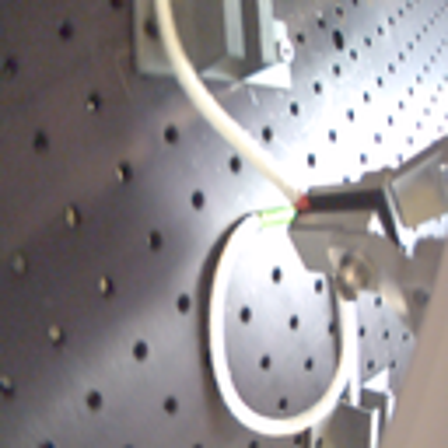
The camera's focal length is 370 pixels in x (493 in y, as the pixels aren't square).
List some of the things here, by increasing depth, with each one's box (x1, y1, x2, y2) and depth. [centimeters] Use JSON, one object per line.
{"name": "silver metal bracket", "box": [133, 0, 294, 88], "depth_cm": 13.5}
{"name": "white cable", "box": [154, 0, 301, 203], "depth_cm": 13.6}
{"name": "white cable", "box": [210, 217, 357, 438], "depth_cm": 16.1}
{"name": "silver metal bracket", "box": [308, 371, 396, 448], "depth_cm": 20.1}

